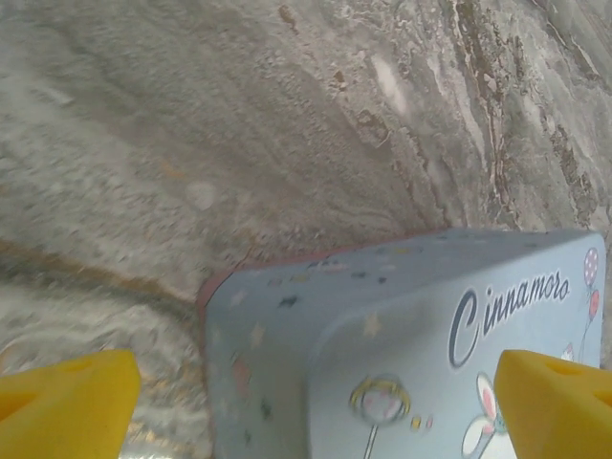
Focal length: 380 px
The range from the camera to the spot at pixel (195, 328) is 5.6 in.
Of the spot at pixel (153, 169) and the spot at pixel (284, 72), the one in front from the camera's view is the spot at pixel (153, 169).
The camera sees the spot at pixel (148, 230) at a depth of 5.1 in.
